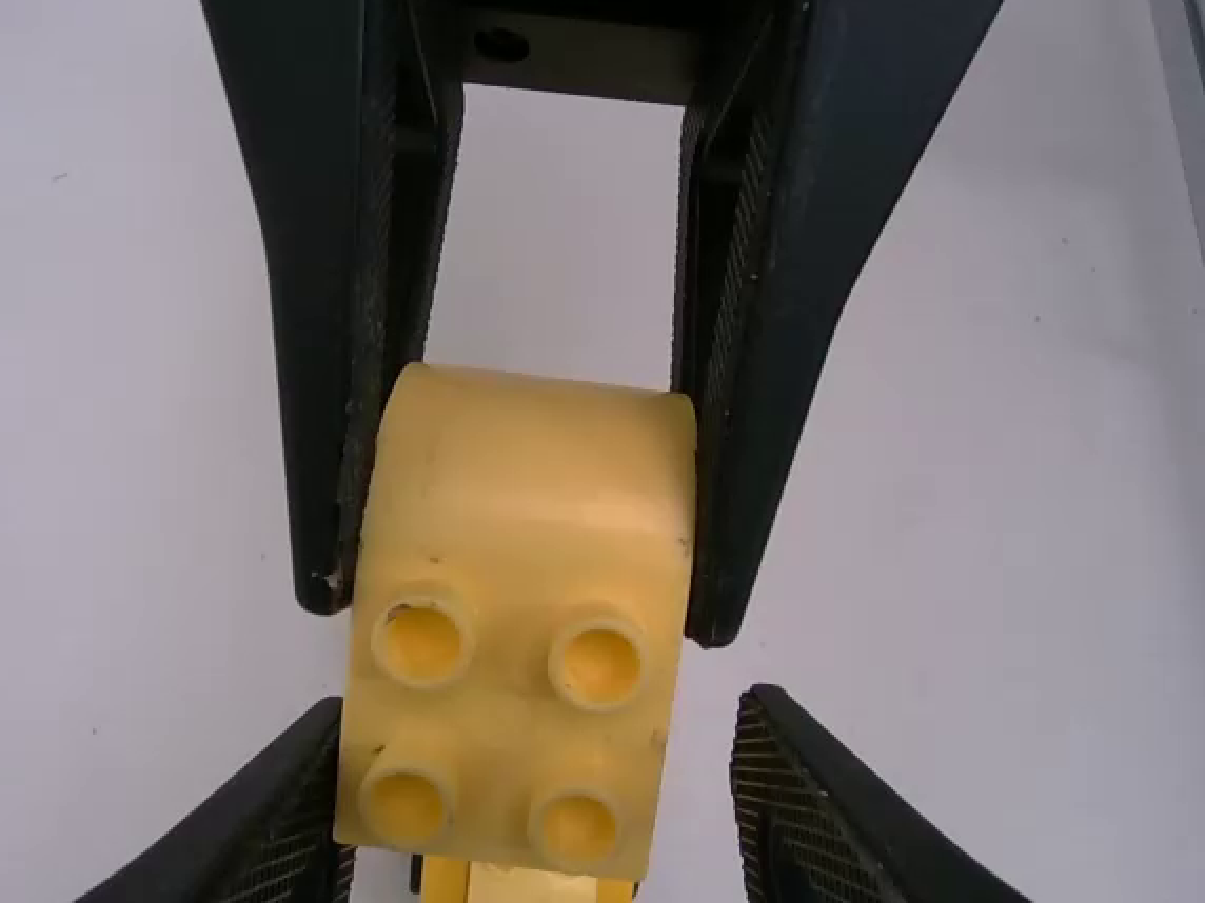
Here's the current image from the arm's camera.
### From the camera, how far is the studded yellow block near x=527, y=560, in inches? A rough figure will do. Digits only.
3

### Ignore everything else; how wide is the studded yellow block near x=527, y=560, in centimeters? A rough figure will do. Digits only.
3

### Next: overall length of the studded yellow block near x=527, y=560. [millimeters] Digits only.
48

